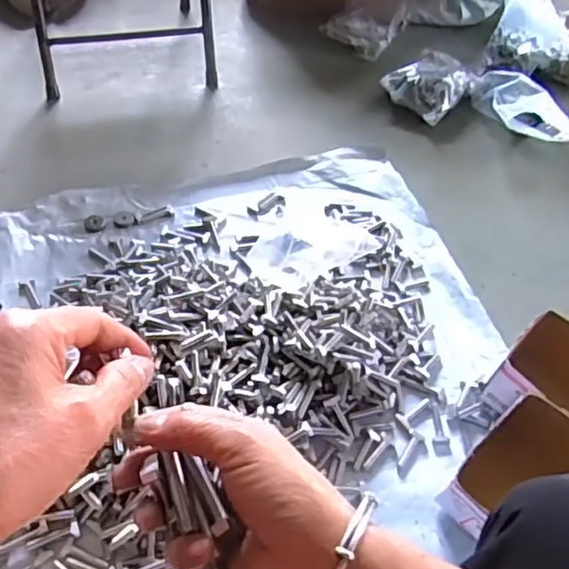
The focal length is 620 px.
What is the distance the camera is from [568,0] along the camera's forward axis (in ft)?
5.321

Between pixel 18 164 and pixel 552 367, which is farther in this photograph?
pixel 18 164

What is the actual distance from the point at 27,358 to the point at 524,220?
944 millimetres

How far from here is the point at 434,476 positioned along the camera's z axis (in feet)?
2.476

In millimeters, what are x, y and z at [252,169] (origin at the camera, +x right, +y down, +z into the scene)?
(-56, -201, 1083)

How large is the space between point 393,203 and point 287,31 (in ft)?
1.806

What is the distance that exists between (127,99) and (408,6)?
66.8cm

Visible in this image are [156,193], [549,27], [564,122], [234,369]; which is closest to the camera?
[234,369]

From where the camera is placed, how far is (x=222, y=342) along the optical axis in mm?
778

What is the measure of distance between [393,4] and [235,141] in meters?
0.519

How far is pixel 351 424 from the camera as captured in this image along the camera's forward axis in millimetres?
782

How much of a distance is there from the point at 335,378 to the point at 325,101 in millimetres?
650

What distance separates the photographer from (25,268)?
0.914 meters

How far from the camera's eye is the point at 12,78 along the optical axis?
3.898 ft

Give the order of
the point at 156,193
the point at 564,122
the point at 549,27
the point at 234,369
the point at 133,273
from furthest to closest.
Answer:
the point at 549,27 > the point at 564,122 > the point at 156,193 > the point at 133,273 > the point at 234,369

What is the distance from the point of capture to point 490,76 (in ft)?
4.071

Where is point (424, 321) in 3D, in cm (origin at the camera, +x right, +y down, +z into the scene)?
(20.1, 5.3, 89.7)

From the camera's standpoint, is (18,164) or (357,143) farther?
(357,143)

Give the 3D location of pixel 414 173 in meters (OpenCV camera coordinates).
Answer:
(0.236, -0.202, 1.139)

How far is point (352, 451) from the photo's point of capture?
0.759 meters

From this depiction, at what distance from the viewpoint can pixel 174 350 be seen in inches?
29.36

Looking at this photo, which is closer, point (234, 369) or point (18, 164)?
point (234, 369)

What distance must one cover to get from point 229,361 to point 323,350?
0.118 meters
